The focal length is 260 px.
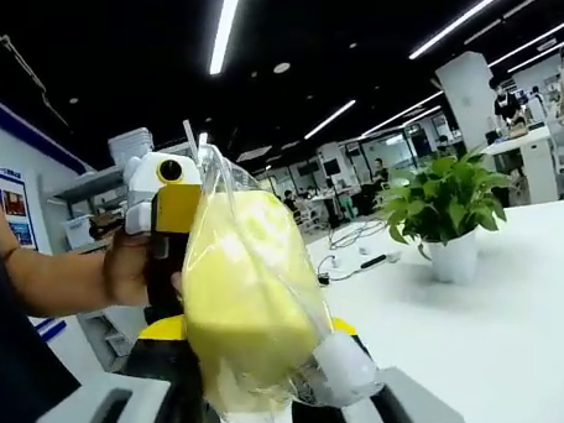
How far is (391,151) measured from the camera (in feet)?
17.84

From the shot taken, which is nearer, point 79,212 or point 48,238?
point 48,238

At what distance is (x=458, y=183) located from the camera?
500mm

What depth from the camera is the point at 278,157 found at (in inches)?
238.83

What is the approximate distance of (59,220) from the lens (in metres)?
1.88

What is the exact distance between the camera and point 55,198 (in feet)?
5.85

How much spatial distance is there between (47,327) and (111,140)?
1720 mm

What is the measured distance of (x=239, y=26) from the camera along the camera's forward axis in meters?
2.16

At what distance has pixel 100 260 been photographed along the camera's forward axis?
9.56 inches

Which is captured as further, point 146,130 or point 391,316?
point 146,130

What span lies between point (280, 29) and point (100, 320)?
362.2cm

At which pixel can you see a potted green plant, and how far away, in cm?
(447, 204), 51.6 cm

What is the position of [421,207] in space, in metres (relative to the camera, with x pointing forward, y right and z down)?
(0.546, 0.324, -0.007)

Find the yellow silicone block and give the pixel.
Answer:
(244, 303)

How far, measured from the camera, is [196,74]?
104.75 inches

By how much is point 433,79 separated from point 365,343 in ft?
19.54

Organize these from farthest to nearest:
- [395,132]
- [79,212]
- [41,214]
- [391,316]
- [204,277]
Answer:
1. [395,132]
2. [79,212]
3. [41,214]
4. [391,316]
5. [204,277]

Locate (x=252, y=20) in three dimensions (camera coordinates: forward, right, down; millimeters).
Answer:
(2126, -233, -1937)

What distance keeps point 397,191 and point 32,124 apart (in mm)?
3051

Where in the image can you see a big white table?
(543, 365)
